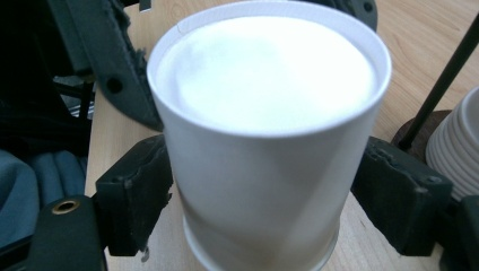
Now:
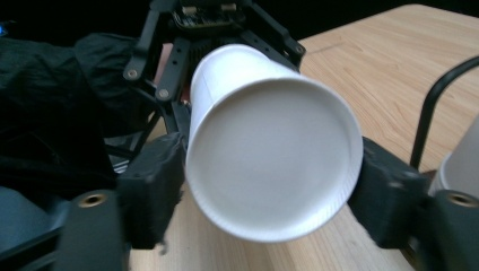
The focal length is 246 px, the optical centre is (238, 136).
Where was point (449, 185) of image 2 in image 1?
[470, 127]
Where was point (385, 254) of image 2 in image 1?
hidden
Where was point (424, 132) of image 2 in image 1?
[462, 59]
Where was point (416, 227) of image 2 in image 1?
on the gripper
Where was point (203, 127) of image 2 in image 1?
moved
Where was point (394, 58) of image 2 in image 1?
out of view
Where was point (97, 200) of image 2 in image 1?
on the gripper
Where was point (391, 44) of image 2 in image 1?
out of view
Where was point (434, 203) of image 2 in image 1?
on the gripper
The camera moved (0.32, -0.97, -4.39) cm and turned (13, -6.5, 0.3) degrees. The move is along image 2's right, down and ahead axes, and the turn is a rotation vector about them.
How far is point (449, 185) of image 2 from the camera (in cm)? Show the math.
Match in image 1: (470, 127)
Lens distortion: small
Without the rotation = (470, 127) rotated by (-13, 6.5, -0.3) degrees = (535, 184)
Shift in x = 535 - 449 = 86 px
Pixels from centre = 535 - 238 = 297 px
Depth = (focal length * move right - pixels from centre * move ahead) / shift = (246 * 0.32 - 297 * (-4.39)) / 86 = (78.72 - (-1303.83)) / 86 = 1382.55 / 86 = 16.1 cm
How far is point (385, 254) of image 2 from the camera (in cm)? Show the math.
Match in image 1: hidden, so can't triangulate
Depth by eye ≈ 19.1 cm
